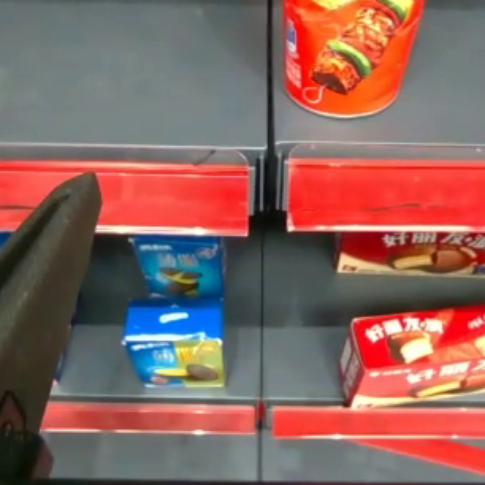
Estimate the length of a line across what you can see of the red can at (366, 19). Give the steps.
Physical size: about 6.5 cm
Endpoints: (284, 19), (419, 19)
Apparent size = 419 - 284 = 135 px
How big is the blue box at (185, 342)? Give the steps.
Physical size: about 9.4 cm
Endpoints: (124, 344), (222, 342)
Apparent size = sqrt((222 - 124)^2 + (344 - 342)^2) = 98 px
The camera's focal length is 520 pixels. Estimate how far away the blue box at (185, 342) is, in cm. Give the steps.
Distance = focal length * physical size / apparent size = 520 * 9.4 / 98 = 49.9 cm
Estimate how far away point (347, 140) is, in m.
0.270
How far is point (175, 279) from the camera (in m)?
0.600
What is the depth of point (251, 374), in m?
0.586
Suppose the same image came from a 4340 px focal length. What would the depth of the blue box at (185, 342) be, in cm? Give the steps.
Distance = focal length * physical size / apparent size = 4340 * 9.4 / 98 = 416.3 cm
